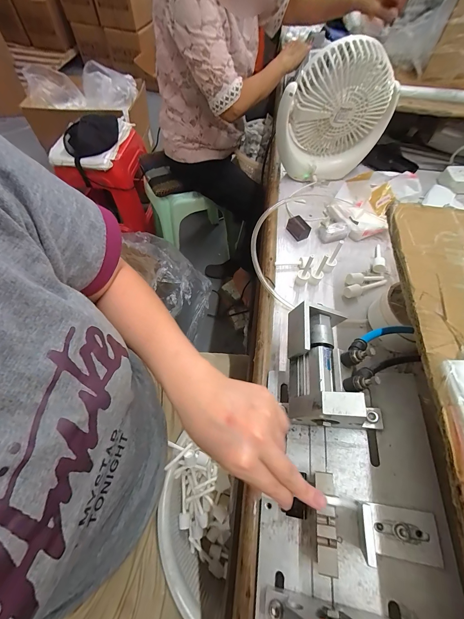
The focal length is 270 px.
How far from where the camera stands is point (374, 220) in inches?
18.66

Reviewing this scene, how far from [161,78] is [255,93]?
0.303 m

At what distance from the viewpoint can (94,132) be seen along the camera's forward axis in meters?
1.008

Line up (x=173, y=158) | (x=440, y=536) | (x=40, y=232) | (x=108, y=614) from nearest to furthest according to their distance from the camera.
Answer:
(x=40, y=232), (x=440, y=536), (x=108, y=614), (x=173, y=158)

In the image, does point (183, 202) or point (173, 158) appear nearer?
point (173, 158)

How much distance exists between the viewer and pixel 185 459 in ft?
1.475

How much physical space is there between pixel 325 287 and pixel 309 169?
0.265 meters

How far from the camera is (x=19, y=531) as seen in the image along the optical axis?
156mm

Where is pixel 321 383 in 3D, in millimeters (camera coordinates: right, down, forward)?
(86, 71, 257)

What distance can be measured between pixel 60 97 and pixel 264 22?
3.349ft

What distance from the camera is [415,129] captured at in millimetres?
660

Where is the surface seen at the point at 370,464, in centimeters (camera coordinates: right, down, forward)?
(13.6, 15.3, 26.7)

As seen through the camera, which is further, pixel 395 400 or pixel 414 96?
pixel 414 96

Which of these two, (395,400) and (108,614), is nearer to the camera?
(395,400)

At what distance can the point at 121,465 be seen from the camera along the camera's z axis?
265mm

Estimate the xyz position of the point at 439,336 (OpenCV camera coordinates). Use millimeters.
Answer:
(181, 24, 235)

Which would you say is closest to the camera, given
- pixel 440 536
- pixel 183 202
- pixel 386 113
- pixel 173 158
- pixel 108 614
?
pixel 440 536

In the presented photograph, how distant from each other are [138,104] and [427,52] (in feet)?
4.294

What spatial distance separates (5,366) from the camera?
167mm

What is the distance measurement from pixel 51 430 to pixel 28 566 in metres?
0.076

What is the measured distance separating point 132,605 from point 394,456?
383mm

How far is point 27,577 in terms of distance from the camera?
16.3 centimetres

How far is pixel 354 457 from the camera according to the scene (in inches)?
10.78
